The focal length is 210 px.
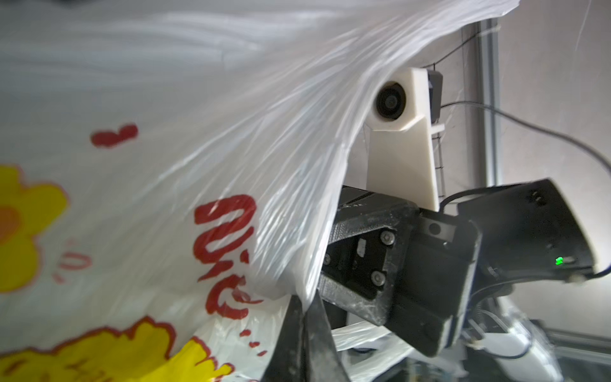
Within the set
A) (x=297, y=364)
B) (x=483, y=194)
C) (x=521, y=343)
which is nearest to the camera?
(x=297, y=364)

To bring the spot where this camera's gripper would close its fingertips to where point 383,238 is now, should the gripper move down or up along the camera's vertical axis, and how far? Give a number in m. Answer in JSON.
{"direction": "up", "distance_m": 0.024}

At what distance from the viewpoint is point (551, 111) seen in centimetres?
48.3

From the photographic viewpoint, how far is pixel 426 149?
4.69 inches

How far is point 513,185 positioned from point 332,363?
0.164 metres

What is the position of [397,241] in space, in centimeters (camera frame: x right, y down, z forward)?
(4.6, 2.7, 10.6)

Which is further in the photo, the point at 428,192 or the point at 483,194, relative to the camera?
the point at 483,194

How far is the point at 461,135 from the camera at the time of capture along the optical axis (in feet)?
1.848

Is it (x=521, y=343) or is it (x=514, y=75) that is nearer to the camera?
(x=521, y=343)

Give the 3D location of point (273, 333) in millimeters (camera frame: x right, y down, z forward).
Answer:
(-15, 66, 99)

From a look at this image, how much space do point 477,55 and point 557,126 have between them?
23.6 centimetres

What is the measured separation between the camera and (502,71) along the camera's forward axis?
495 millimetres

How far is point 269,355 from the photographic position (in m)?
0.104

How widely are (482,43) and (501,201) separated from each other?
52.5 centimetres

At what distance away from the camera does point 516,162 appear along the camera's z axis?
0.537 m

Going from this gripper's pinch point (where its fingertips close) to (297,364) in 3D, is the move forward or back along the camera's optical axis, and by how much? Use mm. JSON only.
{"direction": "back", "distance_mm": 34}

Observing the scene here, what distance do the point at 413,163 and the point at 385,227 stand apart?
0.043 metres

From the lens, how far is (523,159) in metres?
0.530

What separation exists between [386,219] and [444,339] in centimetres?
5.9

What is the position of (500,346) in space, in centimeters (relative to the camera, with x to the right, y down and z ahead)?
(23.2, 18.2, 25.3)

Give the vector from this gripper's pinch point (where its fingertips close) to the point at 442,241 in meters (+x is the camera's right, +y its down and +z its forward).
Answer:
(0.069, -0.023, 0.011)

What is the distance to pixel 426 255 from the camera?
0.354ft

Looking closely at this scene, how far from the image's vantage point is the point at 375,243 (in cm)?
10.9

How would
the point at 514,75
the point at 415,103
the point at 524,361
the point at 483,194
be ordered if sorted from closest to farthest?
the point at 415,103 → the point at 483,194 → the point at 524,361 → the point at 514,75

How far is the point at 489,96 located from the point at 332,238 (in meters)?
0.617

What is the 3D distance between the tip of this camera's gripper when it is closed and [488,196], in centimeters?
14.4
